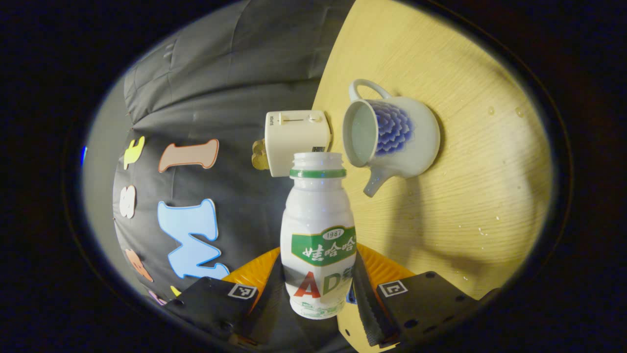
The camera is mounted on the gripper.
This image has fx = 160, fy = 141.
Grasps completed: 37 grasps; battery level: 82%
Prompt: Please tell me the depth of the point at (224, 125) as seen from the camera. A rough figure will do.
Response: 557 millimetres

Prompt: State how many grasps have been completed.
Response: 37 grasps have been completed.

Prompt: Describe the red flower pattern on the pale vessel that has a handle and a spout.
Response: The pattern on that vessel is blue, not red.

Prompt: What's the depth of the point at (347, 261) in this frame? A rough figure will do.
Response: 97 millimetres

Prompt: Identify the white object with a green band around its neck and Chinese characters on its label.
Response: It is a white drink bottle.

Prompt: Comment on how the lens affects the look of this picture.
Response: The wide fisheye lens bends the scene and leaves dark, rounded borders around it.

